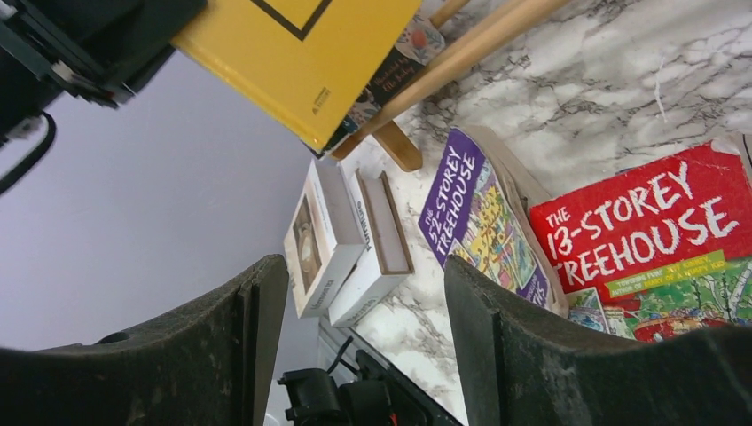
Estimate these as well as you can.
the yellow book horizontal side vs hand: Left
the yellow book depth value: 0.276 metres
